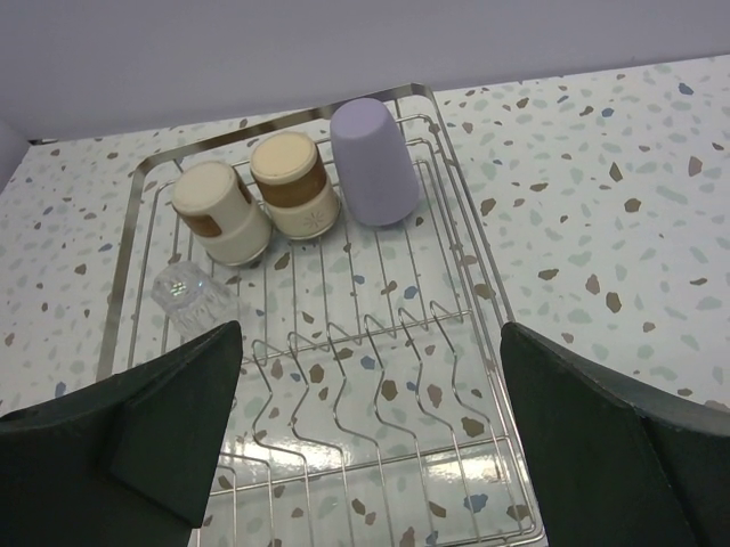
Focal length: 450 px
Hey, how wide's the lavender cup at column 379, row 179 (centimeters)? -> A gripper closing on the lavender cup at column 379, row 179 needs an opening of about 6.8 centimeters.
The lavender cup at column 379, row 179 — real length (centimeters)? -> The true length of the lavender cup at column 379, row 179, not its pixel size, is 12.0 centimeters.
Based on this photo, what's the distance between the dish rack at column 371, row 435 and the lavender cup at column 379, row 179 (centimeters)? -> The distance of the dish rack at column 371, row 435 from the lavender cup at column 379, row 179 is about 22.6 centimeters.
How far is the dish rack at column 371, row 435 from me, looking through this camera (centimeters)? -> Looking through the camera, the dish rack at column 371, row 435 is about 38.2 centimeters away.
